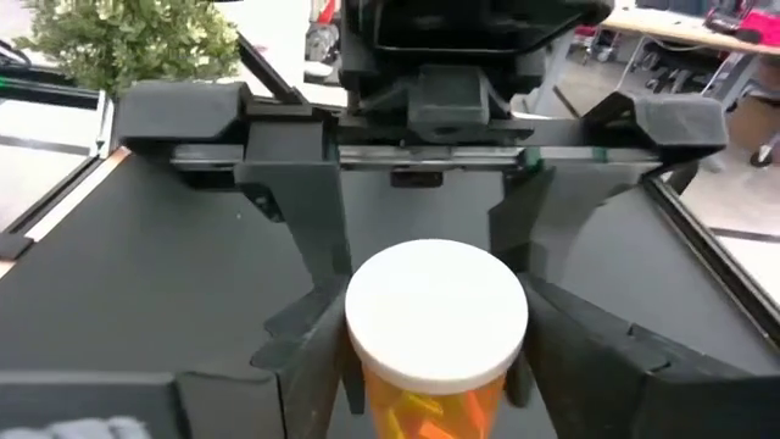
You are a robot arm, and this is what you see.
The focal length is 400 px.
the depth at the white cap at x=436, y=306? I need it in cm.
9.3
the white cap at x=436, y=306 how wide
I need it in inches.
1.6
